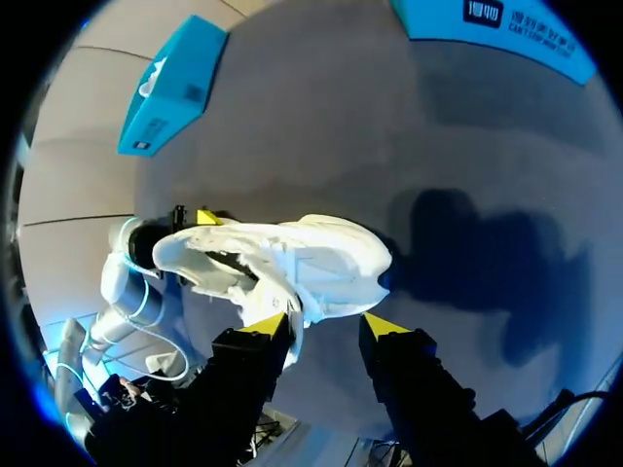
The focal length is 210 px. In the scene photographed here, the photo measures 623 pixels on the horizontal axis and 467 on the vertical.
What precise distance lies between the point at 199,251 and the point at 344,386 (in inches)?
11.71

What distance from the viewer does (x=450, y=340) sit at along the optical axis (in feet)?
0.608

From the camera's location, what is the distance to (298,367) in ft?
0.896

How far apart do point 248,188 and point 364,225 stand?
0.174 m

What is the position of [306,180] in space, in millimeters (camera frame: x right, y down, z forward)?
(-23, -71, 238)

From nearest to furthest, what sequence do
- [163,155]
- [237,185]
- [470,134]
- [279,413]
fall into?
[470,134], [237,185], [279,413], [163,155]

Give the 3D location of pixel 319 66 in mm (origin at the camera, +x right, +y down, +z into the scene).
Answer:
(-8, -245, 213)

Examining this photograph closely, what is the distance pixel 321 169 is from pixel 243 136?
6.05 inches

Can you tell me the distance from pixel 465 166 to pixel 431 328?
18.0cm

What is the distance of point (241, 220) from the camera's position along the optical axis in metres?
0.286

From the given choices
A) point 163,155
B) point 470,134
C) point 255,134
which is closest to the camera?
point 470,134

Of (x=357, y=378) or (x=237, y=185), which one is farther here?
(x=237, y=185)

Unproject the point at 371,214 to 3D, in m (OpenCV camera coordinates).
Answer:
(0.049, -0.026, 0.212)

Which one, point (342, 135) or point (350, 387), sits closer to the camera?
point (342, 135)

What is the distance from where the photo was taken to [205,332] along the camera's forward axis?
0.371m

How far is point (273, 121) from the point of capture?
25.0cm

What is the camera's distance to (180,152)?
0.361 meters

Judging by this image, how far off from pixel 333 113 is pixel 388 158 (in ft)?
0.296

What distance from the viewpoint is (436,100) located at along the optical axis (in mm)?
165

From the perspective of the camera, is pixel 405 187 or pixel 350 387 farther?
pixel 350 387

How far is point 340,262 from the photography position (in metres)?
0.167

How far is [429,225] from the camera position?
18.9 centimetres

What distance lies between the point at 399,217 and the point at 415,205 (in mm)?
21
